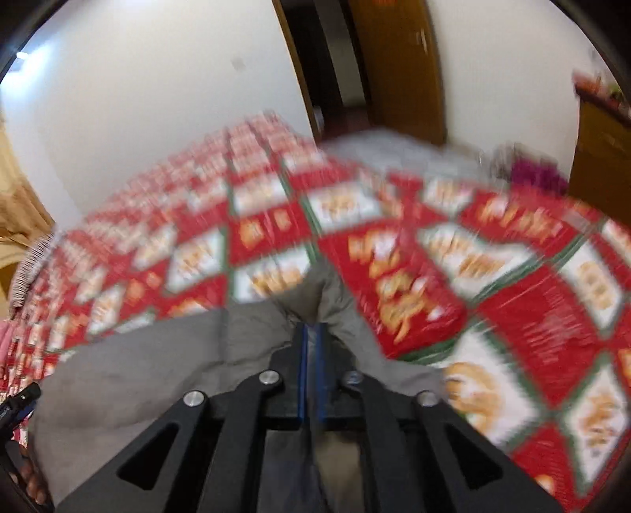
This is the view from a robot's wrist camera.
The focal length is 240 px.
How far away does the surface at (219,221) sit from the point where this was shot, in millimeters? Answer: 304 mm
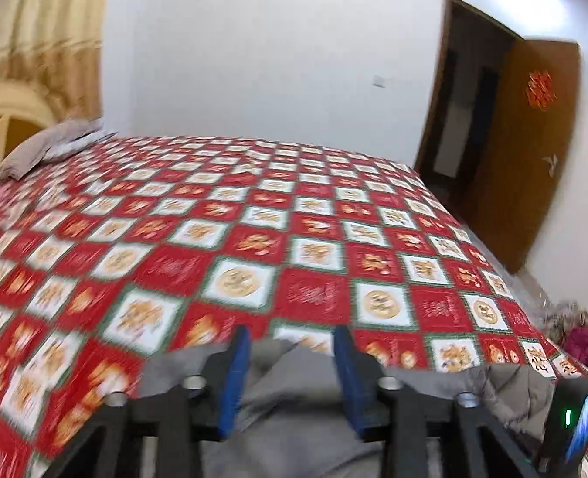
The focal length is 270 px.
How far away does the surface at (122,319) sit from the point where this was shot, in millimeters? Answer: 250 mm
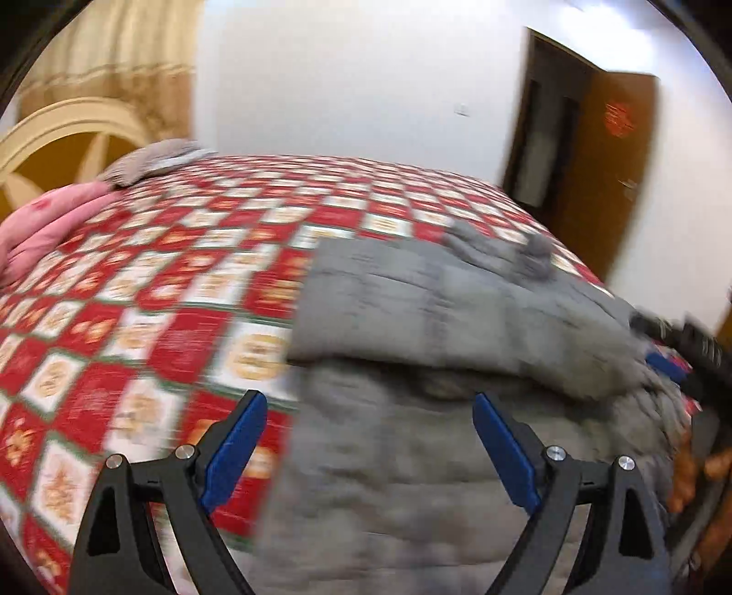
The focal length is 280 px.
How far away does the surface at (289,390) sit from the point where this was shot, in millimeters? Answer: 205 mm
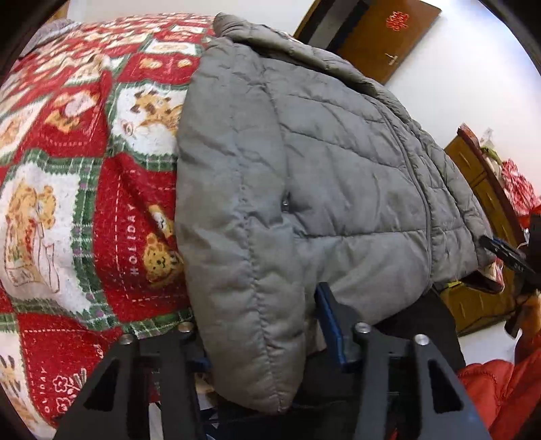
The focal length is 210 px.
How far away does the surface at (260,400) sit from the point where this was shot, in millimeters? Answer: 72 mm
